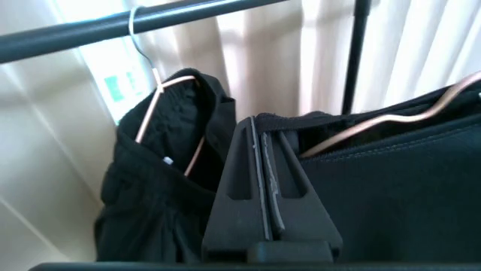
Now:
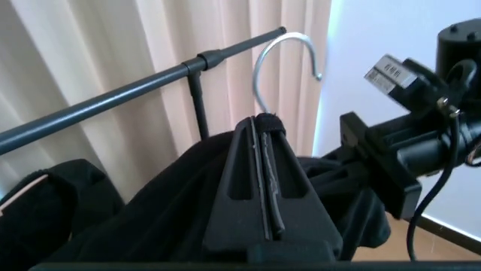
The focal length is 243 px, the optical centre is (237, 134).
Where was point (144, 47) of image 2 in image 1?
out of view
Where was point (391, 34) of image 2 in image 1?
out of view
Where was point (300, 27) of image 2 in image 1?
out of view
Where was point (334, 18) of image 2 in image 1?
out of view
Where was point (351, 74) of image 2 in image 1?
out of view
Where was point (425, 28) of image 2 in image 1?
out of view
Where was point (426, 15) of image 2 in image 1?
out of view
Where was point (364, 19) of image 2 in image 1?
out of view
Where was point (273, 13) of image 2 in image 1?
out of view
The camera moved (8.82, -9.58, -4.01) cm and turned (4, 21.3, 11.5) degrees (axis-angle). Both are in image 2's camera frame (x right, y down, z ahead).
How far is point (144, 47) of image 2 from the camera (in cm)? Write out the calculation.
In image 1: out of view, so can't triangulate
Estimated depth: about 56.3 cm
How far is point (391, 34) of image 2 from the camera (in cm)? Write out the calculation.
In image 1: out of view, so can't triangulate
Estimated depth: about 102.3 cm
